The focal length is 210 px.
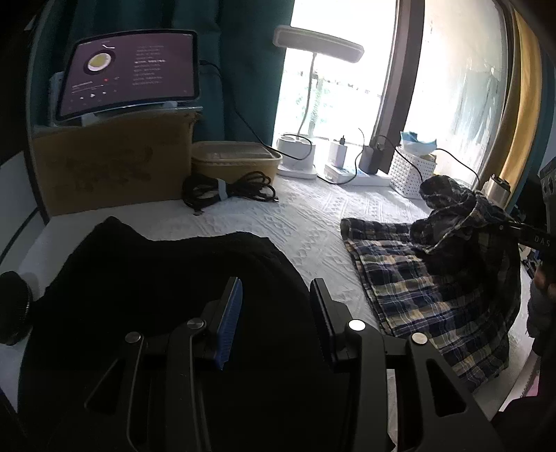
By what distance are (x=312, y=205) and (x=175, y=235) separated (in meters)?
0.23

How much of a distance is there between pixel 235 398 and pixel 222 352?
0.08m

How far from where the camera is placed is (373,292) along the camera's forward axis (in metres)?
0.22

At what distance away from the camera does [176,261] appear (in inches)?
7.77

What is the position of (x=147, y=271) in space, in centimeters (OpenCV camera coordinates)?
(-12.2, 4.1, 17.6)

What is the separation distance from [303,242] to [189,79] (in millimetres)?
324

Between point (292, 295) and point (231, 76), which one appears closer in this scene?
point (292, 295)

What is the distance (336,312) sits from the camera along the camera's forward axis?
9.2cm

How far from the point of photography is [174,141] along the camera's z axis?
26.1 centimetres

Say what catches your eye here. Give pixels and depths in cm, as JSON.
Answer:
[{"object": "tablet", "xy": [128, 73], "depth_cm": 21.4}, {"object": "flat black garment", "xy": [156, 278], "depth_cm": 17.4}, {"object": "desk lamp", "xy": [302, 153], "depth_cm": 46.9}, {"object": "cardboard box", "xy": [114, 160], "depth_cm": 23.7}, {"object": "plaid pants", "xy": [438, 288], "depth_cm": 21.4}, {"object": "tan container", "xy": [236, 158], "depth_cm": 33.8}]

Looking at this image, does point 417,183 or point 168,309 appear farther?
point 417,183

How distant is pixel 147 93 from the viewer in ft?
0.79

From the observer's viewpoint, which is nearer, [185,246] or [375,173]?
[185,246]

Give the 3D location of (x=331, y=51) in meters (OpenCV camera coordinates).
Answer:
(0.095, -0.297, 0.258)

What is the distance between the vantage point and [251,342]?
0.498 ft

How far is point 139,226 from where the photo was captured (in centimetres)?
24.6

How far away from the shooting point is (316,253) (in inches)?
10.56

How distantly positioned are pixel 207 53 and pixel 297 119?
27.7 cm
